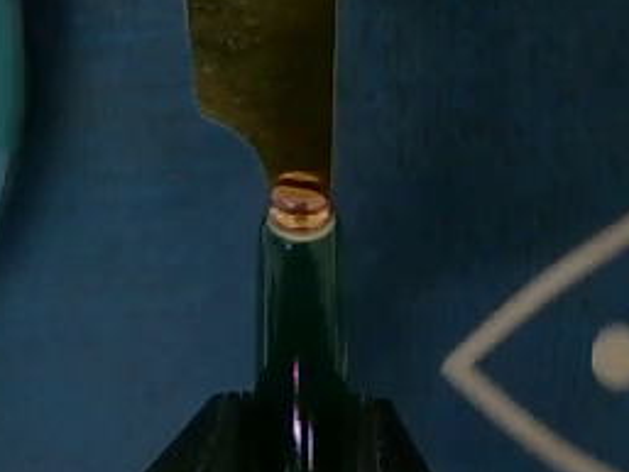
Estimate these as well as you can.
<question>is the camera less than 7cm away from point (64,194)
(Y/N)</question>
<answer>N.</answer>
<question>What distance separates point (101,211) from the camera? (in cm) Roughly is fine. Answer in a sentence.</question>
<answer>Point (101,211) has a depth from the camera of 17cm.</answer>
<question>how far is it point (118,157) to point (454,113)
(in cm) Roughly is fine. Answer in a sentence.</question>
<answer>In the real scene, point (118,157) and point (454,113) are separated by 6cm, point to point.</answer>
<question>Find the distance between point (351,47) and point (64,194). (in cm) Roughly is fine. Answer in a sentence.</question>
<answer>The distance of point (351,47) from point (64,194) is about 6cm.</answer>
